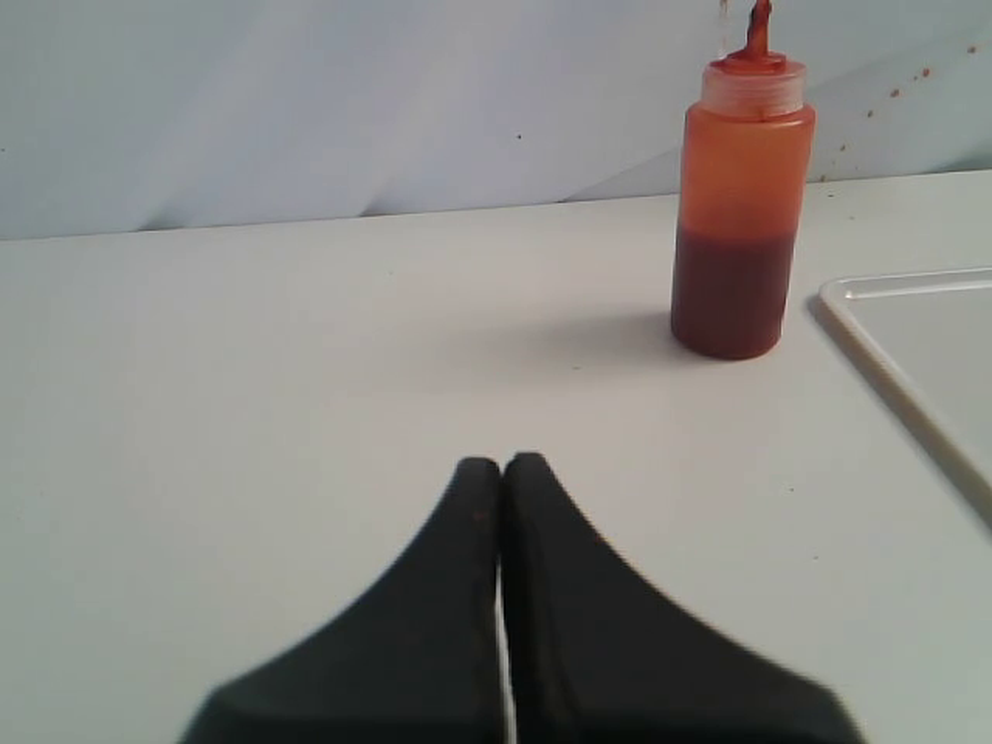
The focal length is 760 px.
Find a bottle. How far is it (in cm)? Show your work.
Position in the image: (741, 202)
Edge pixels: (681, 171), (804, 188)
Span in pixels = sqrt((804 - 681)**2 + (188 - 171)**2) = 124 px
Physical span ~ 6.6 cm
Distance from the camera = focal length * physical span / span in pixels = 760 * 6.6 / 124 = 40.5 cm
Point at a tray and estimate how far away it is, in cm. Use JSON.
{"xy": [913, 334], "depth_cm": 47.0}
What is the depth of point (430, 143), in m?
0.648
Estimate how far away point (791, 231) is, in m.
0.435
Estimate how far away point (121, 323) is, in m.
0.537
